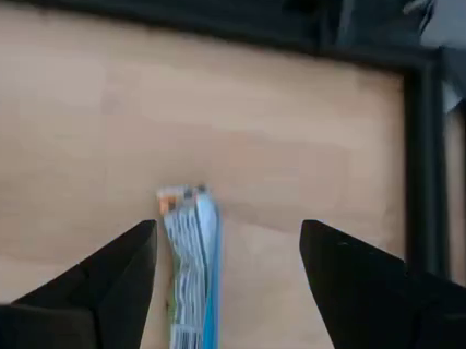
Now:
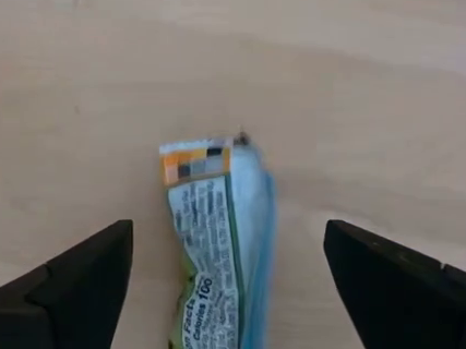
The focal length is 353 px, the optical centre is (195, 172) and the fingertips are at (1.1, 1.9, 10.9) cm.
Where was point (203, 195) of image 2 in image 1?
[183, 218]
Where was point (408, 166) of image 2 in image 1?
[292, 194]
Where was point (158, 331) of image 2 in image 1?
[160, 295]
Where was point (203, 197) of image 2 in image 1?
[183, 220]
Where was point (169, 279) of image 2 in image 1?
[165, 265]
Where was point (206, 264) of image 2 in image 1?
[186, 256]
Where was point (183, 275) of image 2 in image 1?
[173, 263]
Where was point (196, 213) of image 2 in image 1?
[180, 228]
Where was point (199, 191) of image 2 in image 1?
[181, 216]
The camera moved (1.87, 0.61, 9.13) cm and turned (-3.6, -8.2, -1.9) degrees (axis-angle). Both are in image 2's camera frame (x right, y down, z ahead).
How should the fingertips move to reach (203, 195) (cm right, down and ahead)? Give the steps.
Match in image 1: (183, 218)
Lens distortion: small
Corrected for the turn = (183, 218) rotated by (3.6, 8.2, 1.9) degrees = (232, 196)
Parallax in x = 232 - 203 = 29 px
Pixels from centre = 232 - 195 = 37 px
Depth = (focal length * move right - pixels from centre * move ahead) / parallax = (353 * 1.87 - 37 * 9.13) / 29 = (660.11 - 337.81) / 29 = 322.3 / 29 = 11.1 cm
Right of the camera = (x - centre x) * depth / focal length = (203 - 195) * 11.1 / 353 = 0.3 cm
Down from the camera = (y - centre y) * depth / focal length = (195 - 172) * 11.1 / 353 = 0.7 cm
From the fingertips = (right, down, depth) - fingertips = (0.3, 0.7, 11.1) - (1.1, 1.9, 10.9) = (-0.8, -1.2, 0.2) cm
Would the fingertips close on that exact spot? maybe
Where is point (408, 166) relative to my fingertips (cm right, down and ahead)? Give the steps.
Match in image 1: (292, 194)
Lens distortion: small
Corrected for the turn = (292, 194) rotated by (3.6, 8.2, 1.9) degrees = (348, 177)
Parallax in x = 348 - 408 = -60 px
Pixels from centre = 348 - 195 = 153 px
Depth = (focal length * move right - pixels from centre * move ahead) / parallax = (353 * 1.87 - 153 * 9.13) / (-60) = (660.11 - 1396.89) / (-60) = -736.78 / (-60) = 12.3 cm
Right of the camera = (x - centre x) * depth / focal length = (408 - 195) * 12.3 / 353 = 7.4 cm
Down from the camera = (y - centre y) * depth / focal length = (166 - 172) * 12.3 / 353 = -0.2 cm
From the fingertips = (right, down, depth) - fingertips = (7.4, -0.2, 12.3) - (1.1, 1.9, 10.9) = (6.3, -2.1, 1.4) cm
Would the fingertips close on that exact spot? no
